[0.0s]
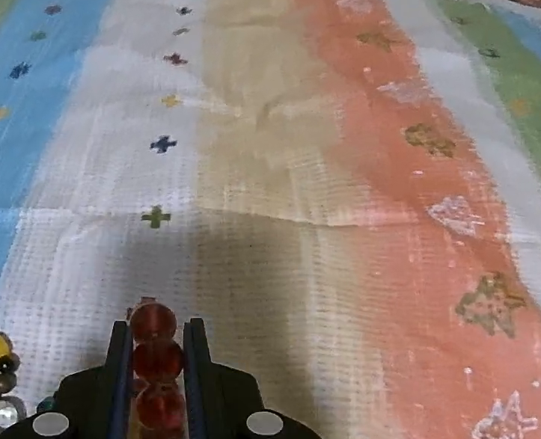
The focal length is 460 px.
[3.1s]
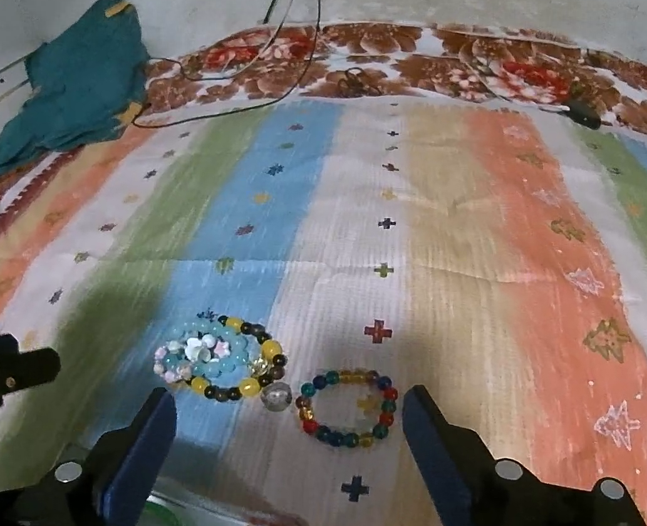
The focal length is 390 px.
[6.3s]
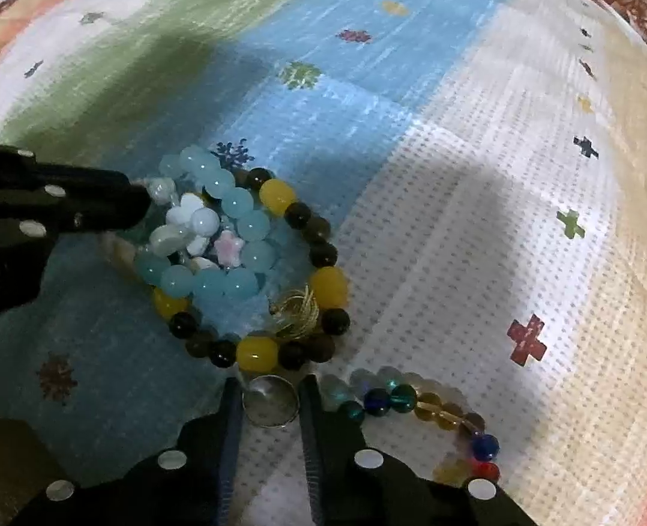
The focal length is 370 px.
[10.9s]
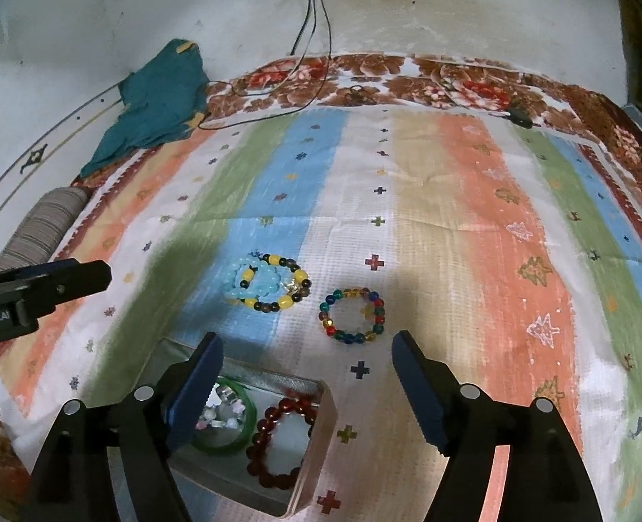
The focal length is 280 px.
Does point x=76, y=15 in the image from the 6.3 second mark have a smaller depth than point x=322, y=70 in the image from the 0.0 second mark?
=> Yes.
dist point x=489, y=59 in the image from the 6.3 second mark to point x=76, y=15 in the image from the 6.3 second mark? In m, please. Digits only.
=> 0.312
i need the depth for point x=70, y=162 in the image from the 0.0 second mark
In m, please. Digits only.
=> 0.278
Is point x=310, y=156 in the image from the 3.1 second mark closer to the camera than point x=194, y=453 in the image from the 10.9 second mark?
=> No.
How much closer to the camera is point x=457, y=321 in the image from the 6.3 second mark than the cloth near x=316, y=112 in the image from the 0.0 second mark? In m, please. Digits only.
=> 0.208
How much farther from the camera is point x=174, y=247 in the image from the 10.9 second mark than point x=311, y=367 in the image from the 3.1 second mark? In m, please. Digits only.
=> 0.096
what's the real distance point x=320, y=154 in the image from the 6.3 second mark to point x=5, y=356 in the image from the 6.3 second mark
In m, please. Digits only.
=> 0.163
